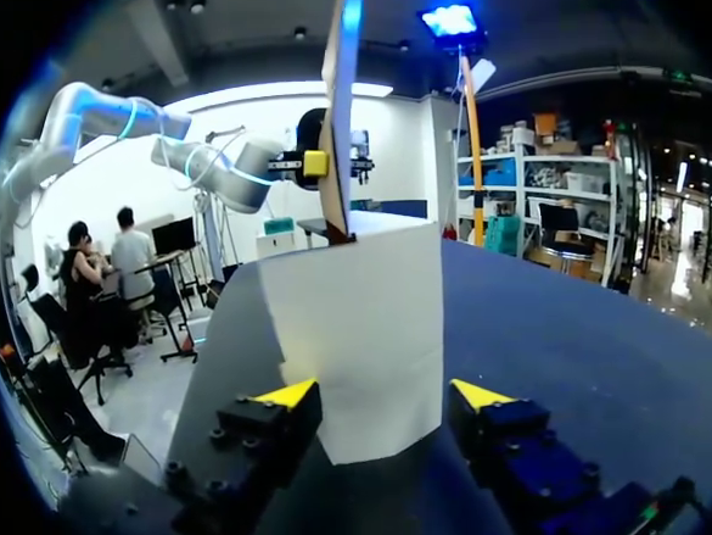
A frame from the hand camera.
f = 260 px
[request] Which is more close to camera, pixel (486,223) or pixel (188,368)? Tell me briefly.
[reply] Pixel (188,368).
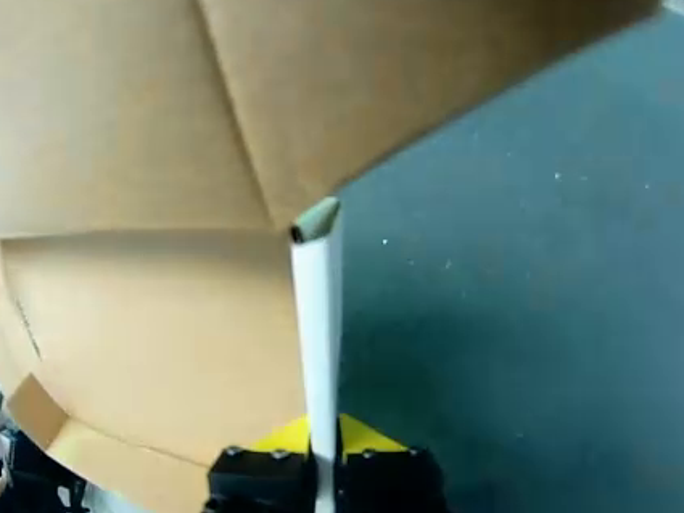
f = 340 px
[request] Which is more close to camera, pixel (531,219) or pixel (308,299)? Tell me briefly.
[reply] Pixel (308,299).
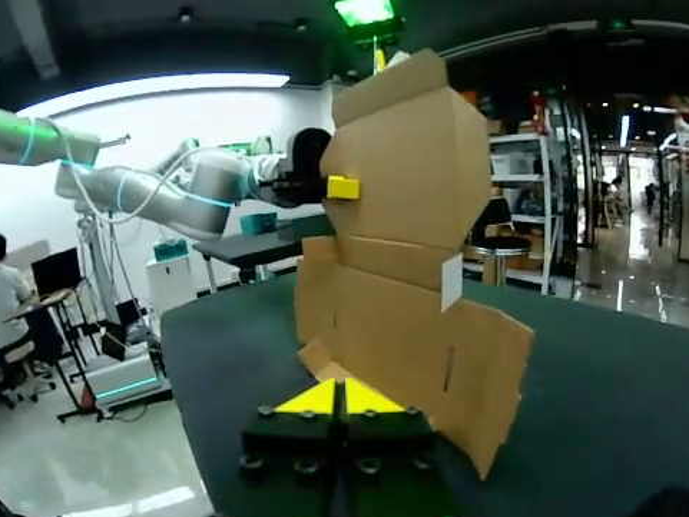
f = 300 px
[request] Which is more close to camera, pixel (153,109) or pixel (414,358)? Tell me briefly.
[reply] Pixel (414,358).
